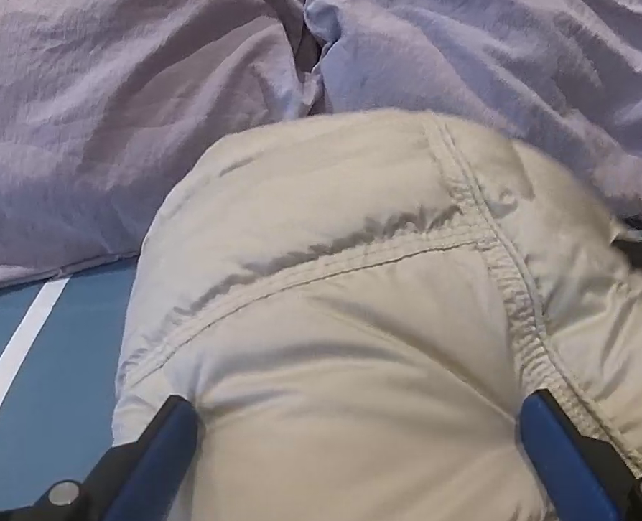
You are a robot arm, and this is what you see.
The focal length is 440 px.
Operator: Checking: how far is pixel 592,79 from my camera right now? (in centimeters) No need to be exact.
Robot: 36cm
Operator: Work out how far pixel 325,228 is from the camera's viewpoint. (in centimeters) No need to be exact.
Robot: 14cm
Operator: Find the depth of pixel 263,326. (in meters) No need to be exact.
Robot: 0.12m
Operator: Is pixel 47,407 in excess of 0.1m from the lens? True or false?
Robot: true
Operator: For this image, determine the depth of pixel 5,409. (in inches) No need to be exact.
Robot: 9in
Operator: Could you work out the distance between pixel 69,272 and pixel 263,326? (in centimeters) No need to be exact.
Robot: 34cm
